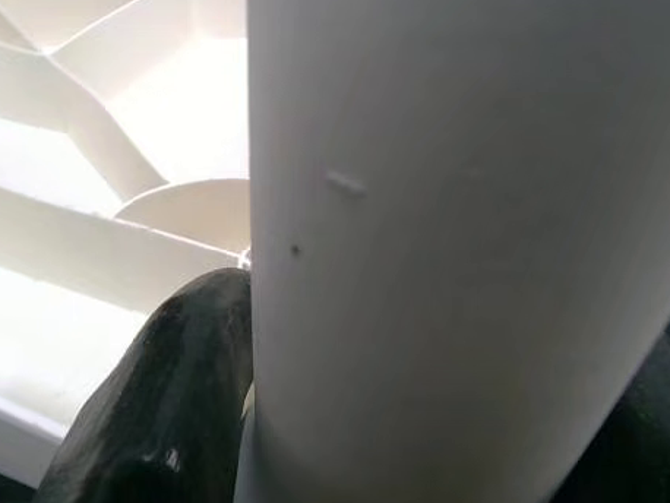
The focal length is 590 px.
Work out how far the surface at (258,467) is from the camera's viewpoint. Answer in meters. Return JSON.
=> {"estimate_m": 0.073}
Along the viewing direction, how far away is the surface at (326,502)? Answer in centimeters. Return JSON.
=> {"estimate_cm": 6.6}
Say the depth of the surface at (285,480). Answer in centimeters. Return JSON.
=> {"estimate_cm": 6.8}
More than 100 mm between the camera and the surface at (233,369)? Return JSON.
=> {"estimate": false}
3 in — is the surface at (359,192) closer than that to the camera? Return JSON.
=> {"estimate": true}
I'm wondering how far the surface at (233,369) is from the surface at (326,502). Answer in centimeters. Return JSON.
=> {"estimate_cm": 1.8}
